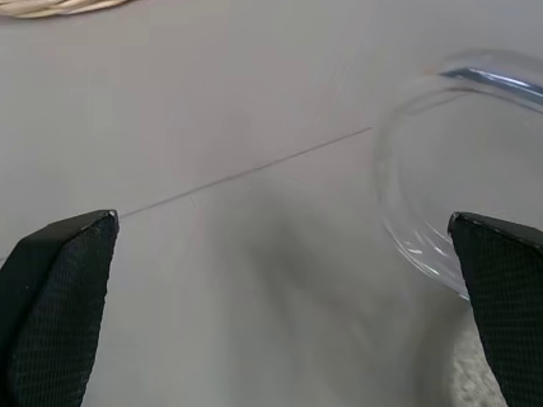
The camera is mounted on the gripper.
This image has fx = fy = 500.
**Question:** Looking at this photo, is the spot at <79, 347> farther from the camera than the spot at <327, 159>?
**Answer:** No

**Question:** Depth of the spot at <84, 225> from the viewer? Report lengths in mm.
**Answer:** 84

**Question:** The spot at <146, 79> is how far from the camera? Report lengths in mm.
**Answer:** 231

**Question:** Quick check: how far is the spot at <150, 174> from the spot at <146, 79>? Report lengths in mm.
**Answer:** 57

